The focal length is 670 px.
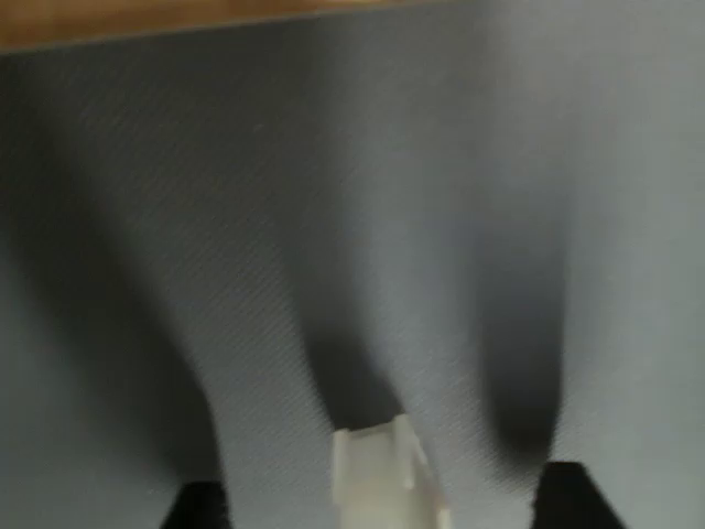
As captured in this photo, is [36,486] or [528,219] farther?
[36,486]

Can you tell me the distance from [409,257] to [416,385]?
24 millimetres

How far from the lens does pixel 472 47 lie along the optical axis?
0.08 m

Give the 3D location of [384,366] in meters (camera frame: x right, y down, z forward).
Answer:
(0.005, 0.016, 0.106)

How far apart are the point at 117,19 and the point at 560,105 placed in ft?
0.18

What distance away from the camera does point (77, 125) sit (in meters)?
0.08

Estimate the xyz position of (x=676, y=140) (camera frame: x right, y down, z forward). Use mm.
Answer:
(42, -16, 88)

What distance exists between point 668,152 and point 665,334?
0.03 m

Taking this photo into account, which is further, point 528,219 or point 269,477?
point 269,477

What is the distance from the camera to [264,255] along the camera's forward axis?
9.5 centimetres

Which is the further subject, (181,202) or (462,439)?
(462,439)

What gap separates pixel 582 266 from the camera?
0.10m

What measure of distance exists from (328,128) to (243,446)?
0.06 metres

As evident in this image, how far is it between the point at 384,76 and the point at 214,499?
0.07 metres

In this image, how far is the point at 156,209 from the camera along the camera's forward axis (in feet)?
0.30

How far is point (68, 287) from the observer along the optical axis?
0.10 m

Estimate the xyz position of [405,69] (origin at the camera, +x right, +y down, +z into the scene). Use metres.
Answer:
(0.006, -0.024, 0.081)

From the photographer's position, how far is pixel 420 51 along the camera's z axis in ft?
0.26

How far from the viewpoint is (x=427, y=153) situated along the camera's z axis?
8.7 cm

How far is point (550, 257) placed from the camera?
0.10 metres

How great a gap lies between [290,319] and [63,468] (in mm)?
51
